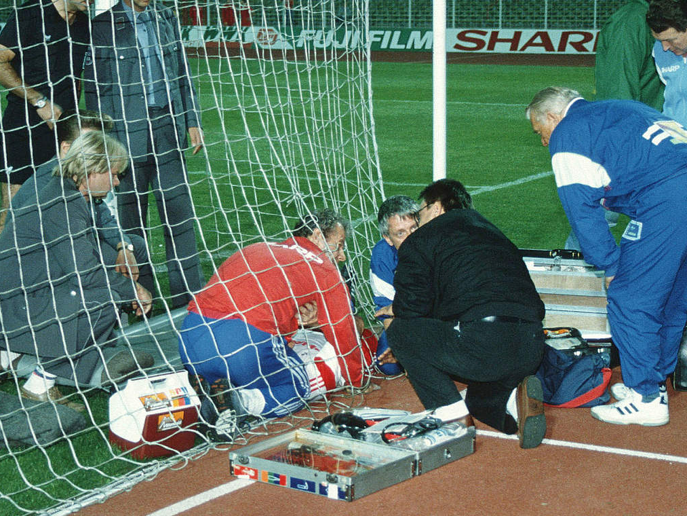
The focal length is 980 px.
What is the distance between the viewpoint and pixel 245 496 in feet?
12.4

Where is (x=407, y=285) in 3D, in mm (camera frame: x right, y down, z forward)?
(288, 123, 4367)

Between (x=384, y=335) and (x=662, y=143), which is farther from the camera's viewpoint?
(x=384, y=335)

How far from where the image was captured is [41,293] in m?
4.62

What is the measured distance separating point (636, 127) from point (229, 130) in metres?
10.5

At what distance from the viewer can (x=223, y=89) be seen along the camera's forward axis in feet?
62.2

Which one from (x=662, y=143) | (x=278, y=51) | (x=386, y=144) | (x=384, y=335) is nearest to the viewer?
(x=662, y=143)

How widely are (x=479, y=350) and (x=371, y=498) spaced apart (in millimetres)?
844

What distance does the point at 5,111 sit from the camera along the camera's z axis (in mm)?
6140

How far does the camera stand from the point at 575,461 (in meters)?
4.07

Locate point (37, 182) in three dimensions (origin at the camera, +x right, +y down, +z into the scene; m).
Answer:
(-1.51, -0.37, 4.92)

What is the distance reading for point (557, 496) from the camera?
373 cm

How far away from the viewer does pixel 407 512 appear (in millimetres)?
3611

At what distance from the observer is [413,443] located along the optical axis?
13.0ft

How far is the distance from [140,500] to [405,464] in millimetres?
1027

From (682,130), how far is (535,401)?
144 cm

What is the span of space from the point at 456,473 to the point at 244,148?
9277 mm

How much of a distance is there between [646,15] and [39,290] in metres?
3.27

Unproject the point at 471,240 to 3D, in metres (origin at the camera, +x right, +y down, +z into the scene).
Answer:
(0.56, -0.08, 4.26)

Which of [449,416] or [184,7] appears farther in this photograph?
[184,7]

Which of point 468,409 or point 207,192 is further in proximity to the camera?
point 207,192

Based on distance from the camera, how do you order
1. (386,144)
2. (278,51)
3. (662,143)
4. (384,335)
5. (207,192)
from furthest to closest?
(278,51), (386,144), (207,192), (384,335), (662,143)

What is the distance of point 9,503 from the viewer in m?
3.76
